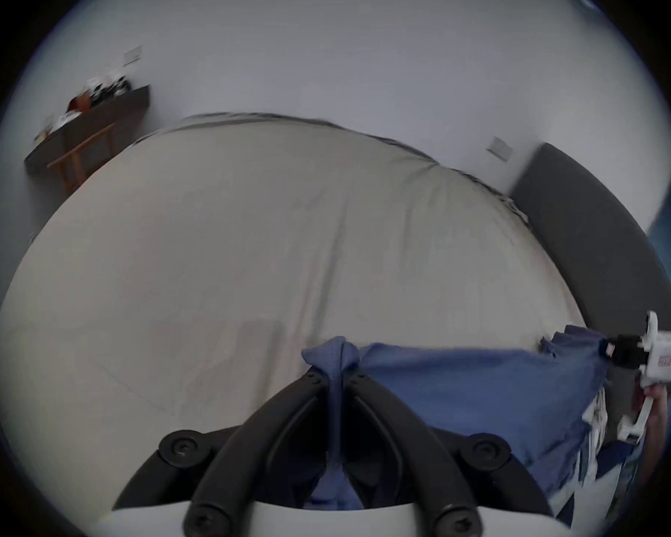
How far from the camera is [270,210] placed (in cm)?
35.3

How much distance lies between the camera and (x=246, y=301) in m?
0.238

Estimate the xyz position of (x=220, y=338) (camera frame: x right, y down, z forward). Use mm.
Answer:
(-127, 77, 202)

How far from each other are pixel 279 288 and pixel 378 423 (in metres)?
0.221

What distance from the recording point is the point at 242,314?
0.744 ft

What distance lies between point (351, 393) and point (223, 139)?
76.1 centimetres

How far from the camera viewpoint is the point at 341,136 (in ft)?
2.504

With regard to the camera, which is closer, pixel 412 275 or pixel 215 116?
pixel 412 275

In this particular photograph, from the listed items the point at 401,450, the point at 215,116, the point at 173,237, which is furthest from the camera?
the point at 215,116

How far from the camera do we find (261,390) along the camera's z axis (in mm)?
180

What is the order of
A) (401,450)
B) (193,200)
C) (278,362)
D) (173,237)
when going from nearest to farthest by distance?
(401,450) < (278,362) < (173,237) < (193,200)

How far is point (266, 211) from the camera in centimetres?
34.8

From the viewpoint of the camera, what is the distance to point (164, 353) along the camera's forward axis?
170 millimetres

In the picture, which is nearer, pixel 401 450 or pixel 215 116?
pixel 401 450

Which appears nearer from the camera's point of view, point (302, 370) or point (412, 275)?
point (302, 370)

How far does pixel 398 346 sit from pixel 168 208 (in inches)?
17.69

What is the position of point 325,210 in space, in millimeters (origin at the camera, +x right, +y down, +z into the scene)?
(-18, -109, 387)

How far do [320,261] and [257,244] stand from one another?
9.8 cm

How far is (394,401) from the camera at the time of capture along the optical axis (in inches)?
2.77

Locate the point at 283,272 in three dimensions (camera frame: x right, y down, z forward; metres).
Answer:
(-0.070, 0.005, 0.278)

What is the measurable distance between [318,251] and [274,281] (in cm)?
8.6

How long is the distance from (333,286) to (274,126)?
0.756 metres

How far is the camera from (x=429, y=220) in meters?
0.468
